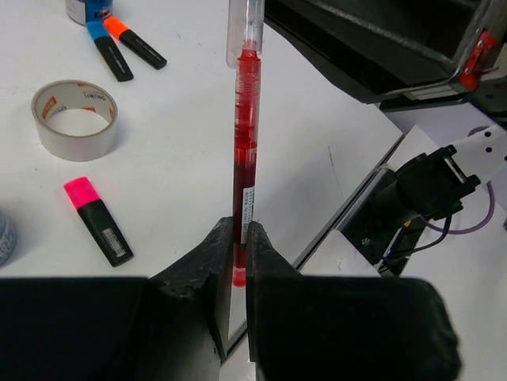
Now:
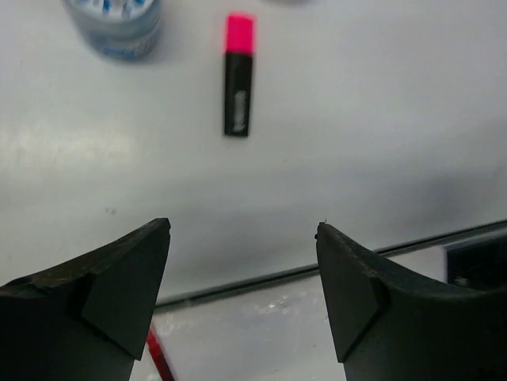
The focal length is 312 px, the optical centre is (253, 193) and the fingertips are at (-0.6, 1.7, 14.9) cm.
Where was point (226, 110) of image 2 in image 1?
[102, 248]
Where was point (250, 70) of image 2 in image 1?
[105, 208]
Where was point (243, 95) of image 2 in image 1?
[109, 230]
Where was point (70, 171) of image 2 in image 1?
out of view
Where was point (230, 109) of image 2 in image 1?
[106, 245]
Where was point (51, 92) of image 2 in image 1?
out of view
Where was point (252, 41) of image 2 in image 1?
[94, 190]
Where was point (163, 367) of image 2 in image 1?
out of view
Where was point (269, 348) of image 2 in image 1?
out of view
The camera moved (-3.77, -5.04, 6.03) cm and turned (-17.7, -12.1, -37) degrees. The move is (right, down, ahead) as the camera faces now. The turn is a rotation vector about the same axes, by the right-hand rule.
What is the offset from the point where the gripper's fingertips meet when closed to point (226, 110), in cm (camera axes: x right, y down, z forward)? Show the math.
Same point in image 1: (102, 248)
Lens distortion: small
Without the rotation = (102, 248) rotated by (17.7, 12.1, 37) degrees = (197, 78)
Shift in y = 78 - 110 = -32 px
Pixels from centre = 78 - 193 = -115 px
Depth = (focal length * move down - pixels from centre * move ahead) / shift = (312 * (-5.04) - (-115) * 6.03) / (-32) = (-1572.48 - (-693.45)) / (-32) = -879.03 / (-32) = 27.5 cm
Right of the camera = (x - centre x) * depth / focal length = (226 - 253) * 27.5 / 312 = -2.4 cm
Down from the camera = (y - centre y) * depth / focal length = (110 - 193) * 27.5 / 312 = -7.3 cm
Offset = (right, down, depth) - fingertips = (-2.4, -7.3, 27.5) - (-0.6, 1.7, 14.9) = (-1.8, -9.0, 12.6) cm
Between the fingers? no
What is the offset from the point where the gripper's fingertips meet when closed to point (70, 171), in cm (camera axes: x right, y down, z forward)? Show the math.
Same point in image 1: out of view, so can't triangulate
Depth by eye ~ 24.5 cm
Right of the camera = (x - centre x) * depth / focal length = (70 - 253) * 24.5 / 312 = -14.4 cm
Down from the camera = (y - centre y) * depth / focal length = (171 - 193) * 24.5 / 312 = -1.7 cm
Offset = (right, down, depth) - fingertips = (-14.4, -1.7, 24.5) - (-0.6, 1.7, 14.9) = (-13.8, -3.4, 9.6) cm
Between the fingers? no
